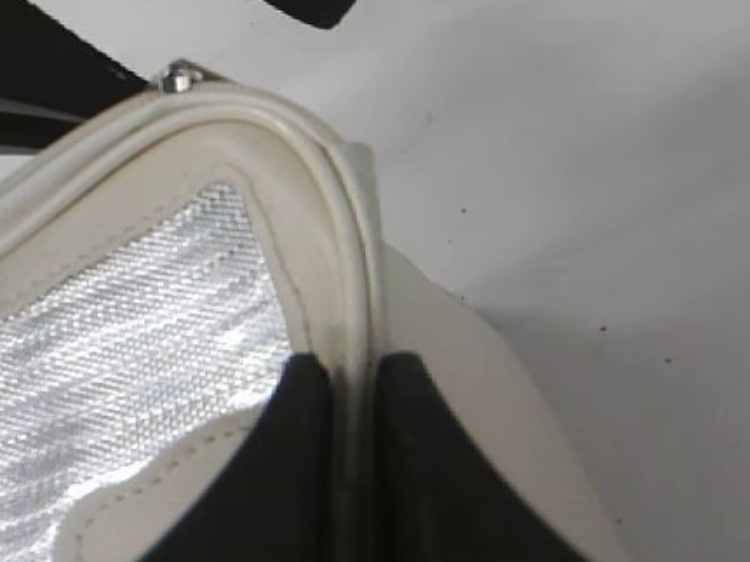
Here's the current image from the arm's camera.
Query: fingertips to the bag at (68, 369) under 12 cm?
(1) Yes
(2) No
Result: (1) Yes
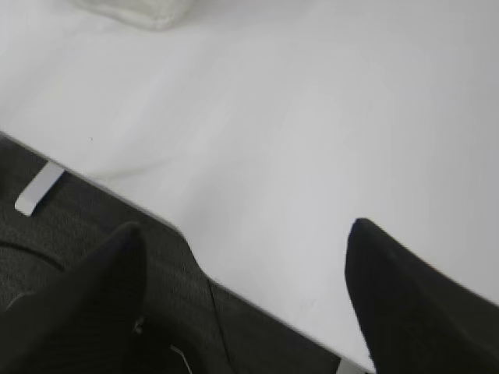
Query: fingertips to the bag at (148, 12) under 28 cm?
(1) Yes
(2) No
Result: (2) No
